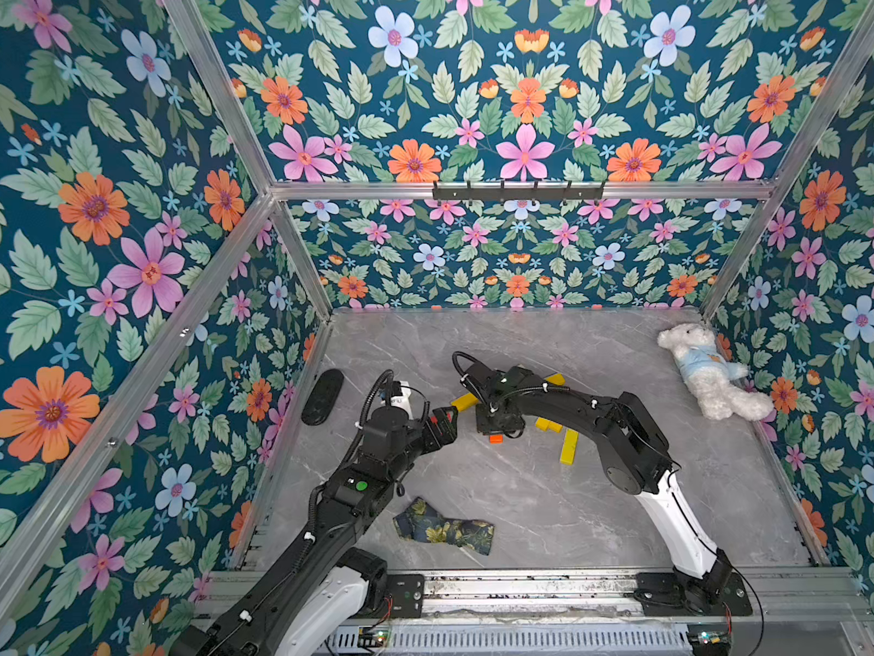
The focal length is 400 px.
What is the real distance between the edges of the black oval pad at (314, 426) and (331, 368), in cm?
16.7
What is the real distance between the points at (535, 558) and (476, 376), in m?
0.383
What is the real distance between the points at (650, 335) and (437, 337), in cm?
62.2
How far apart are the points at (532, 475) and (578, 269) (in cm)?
59.4
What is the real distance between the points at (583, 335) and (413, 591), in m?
0.766
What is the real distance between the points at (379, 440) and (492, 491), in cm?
38.8
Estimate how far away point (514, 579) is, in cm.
77.8
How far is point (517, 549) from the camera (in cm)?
80.7
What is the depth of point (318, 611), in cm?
54.9
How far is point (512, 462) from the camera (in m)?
0.924
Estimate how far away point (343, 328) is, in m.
1.195
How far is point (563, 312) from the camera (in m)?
1.246
